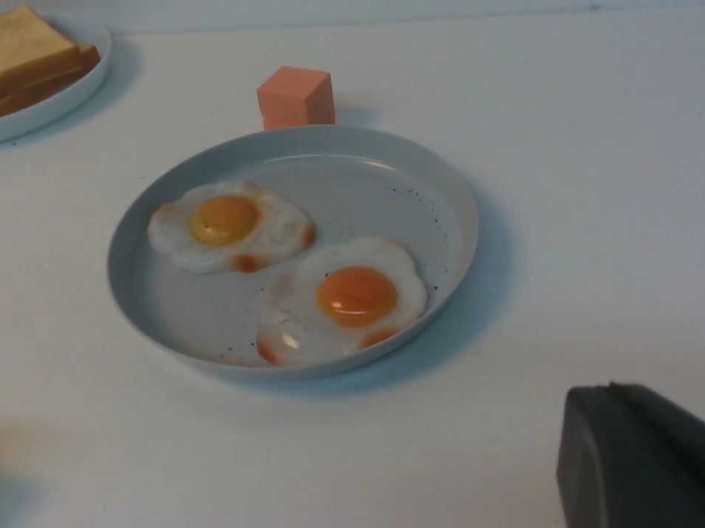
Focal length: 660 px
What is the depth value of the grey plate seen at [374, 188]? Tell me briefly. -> 37.8 cm.
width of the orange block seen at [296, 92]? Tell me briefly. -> Best guess: 4.7 cm.
